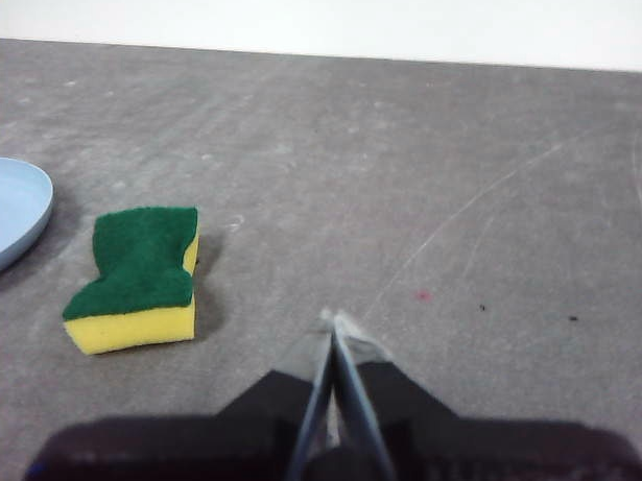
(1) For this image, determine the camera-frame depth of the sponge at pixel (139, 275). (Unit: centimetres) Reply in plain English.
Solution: Maybe 27.4 centimeters.
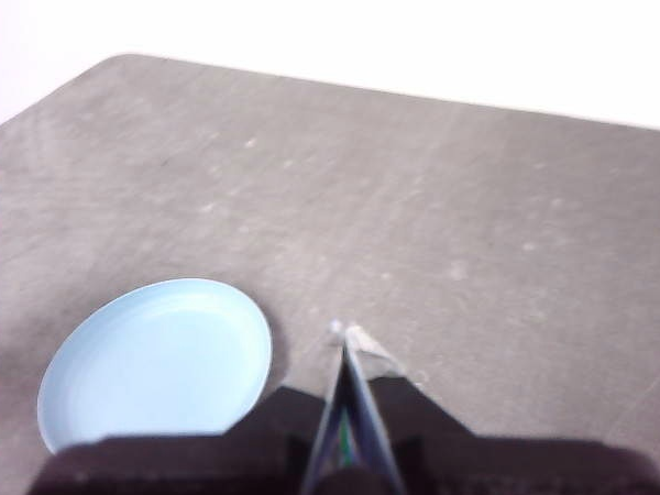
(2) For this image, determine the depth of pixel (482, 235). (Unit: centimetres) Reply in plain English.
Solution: Maybe 54.8 centimeters.
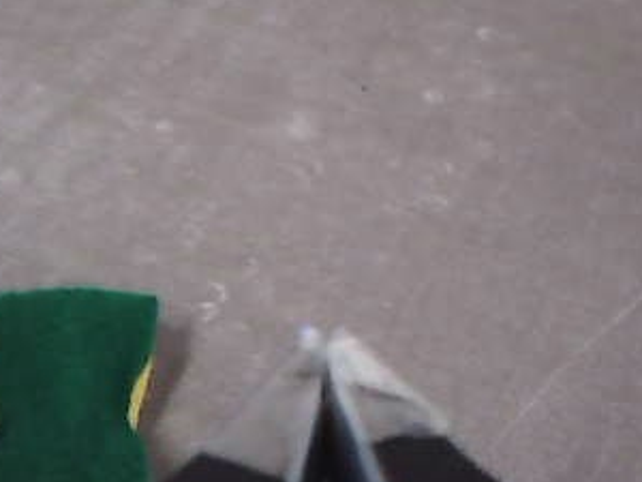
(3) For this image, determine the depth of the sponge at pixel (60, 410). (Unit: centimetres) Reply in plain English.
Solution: Maybe 35.4 centimeters.
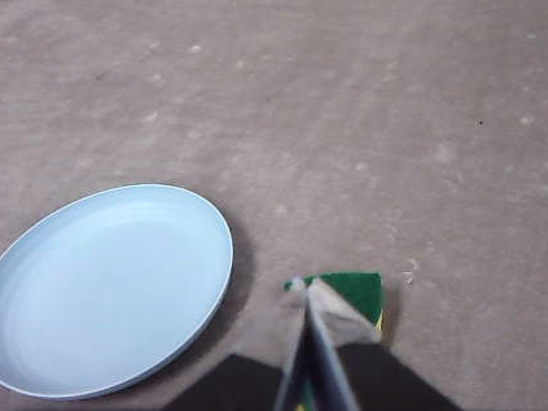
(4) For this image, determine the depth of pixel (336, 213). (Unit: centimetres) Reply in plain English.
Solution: Maybe 49.1 centimeters.
